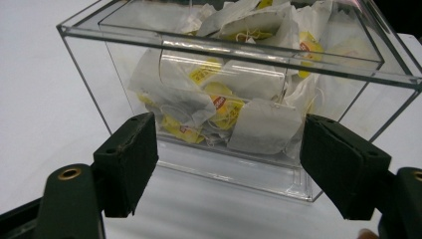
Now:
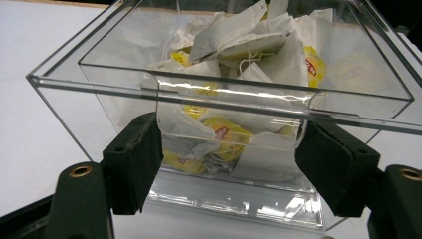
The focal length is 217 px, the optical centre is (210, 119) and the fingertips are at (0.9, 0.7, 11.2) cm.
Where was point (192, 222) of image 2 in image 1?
[193, 187]
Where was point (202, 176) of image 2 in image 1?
[201, 147]
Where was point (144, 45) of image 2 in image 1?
[157, 27]
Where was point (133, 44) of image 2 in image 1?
[147, 25]
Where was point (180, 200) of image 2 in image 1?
[183, 167]
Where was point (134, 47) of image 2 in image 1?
[148, 27]
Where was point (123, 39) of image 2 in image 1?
[139, 20]
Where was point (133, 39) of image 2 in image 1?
[148, 21]
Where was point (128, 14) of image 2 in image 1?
[142, 1]
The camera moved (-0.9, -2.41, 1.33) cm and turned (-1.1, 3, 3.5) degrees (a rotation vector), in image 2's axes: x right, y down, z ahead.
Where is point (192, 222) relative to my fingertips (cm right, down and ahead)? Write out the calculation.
In image 1: (193, 187)
Lens distortion: small
Without the rotation = (193, 187) rotated by (1.1, -3, -3.5) degrees = (186, 184)
Parallax in y = 184 - 222 = -38 px
Pixels from centre = 184 - 119 = 65 px
Depth = (focal length * move down - pixels from centre * move ahead) / parallax = (217 * (-2.41) - 65 * 1.33) / (-38) = (-522.97 - 86.45) / (-38) = -609.42 / (-38) = 16.0 cm
Right of the camera = (x - centre x) * depth / focal length = (192 - 210) * 16.0 / 217 = -1.3 cm
Down from the camera = (y - centre y) * depth / focal length = (222 - 119) * 16.0 / 217 = 7.6 cm
Offset = (right, down, depth) - fingertips = (-1.3, 7.6, 16.0) - (0.9, 0.7, 11.2) = (-2.2, 6.9, 4.8) cm
Between the fingers? no
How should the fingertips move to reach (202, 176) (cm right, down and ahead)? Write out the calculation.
In image 1: (201, 147)
Lens distortion: small
Without the rotation = (201, 147) rotated by (1.1, -3, -3.5) degrees = (191, 144)
Parallax in y = 144 - 176 = -32 px
Pixels from centre = 144 - 119 = 25 px
Depth = (focal length * move down - pixels from centre * move ahead) / parallax = (217 * (-2.41) - 25 * 1.33) / (-32) = (-522.97 - 33.25) / (-32) = -556.22 / (-32) = 17.4 cm
Right of the camera = (x - centre x) * depth / focal length = (202 - 210) * 17.4 / 217 = -0.6 cm
Down from the camera = (y - centre y) * depth / focal length = (176 - 119) * 17.4 / 217 = 4.6 cm
Offset = (right, down, depth) - fingertips = (-0.6, 4.6, 17.4) - (0.9, 0.7, 11.2) = (-1.5, 3.9, 6.2) cm
Between the fingers? no
